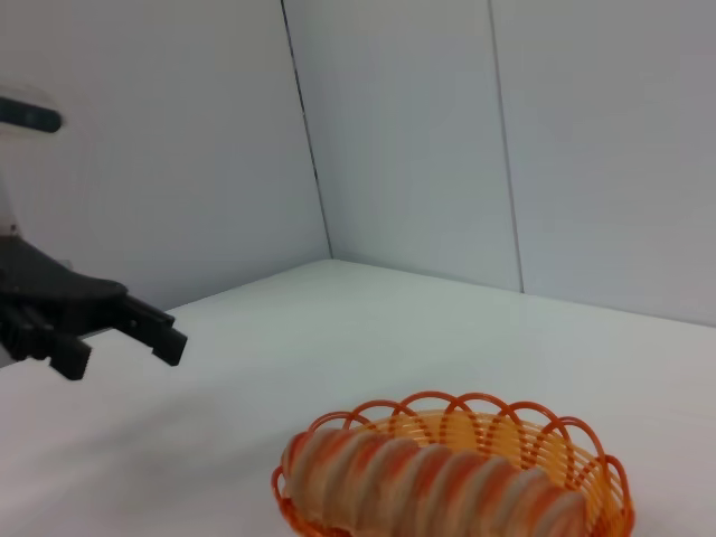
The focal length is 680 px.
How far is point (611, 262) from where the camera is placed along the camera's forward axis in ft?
1.95

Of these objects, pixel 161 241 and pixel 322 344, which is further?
pixel 161 241

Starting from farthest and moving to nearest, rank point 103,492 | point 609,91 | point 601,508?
point 609,91 → point 103,492 → point 601,508

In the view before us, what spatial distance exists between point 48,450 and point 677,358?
0.49 metres

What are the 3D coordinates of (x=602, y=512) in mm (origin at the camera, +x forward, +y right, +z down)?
(290, 100, 103)

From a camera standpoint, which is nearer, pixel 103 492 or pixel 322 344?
pixel 103 492

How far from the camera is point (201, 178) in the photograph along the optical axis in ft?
3.12

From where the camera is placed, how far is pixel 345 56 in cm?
85.8

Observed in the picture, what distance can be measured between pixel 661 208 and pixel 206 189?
2.048 ft

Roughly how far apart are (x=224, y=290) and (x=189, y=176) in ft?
0.56

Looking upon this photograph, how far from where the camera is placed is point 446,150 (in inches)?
29.12

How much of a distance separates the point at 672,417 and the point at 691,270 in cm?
15.8

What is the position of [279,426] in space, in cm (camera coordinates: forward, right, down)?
(51.3, -6.5, 11.8)

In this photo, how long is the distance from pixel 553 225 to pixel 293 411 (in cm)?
29.8

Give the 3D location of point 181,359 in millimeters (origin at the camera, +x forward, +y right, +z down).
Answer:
(713, -193, 94)

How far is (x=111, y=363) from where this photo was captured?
0.75m

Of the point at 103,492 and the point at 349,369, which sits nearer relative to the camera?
the point at 103,492

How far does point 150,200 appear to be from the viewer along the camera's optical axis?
92.1 centimetres

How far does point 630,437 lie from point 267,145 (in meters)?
0.72

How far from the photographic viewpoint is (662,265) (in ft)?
1.81

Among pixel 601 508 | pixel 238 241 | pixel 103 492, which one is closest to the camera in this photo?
pixel 601 508

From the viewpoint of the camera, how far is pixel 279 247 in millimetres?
1023

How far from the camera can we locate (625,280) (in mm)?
588
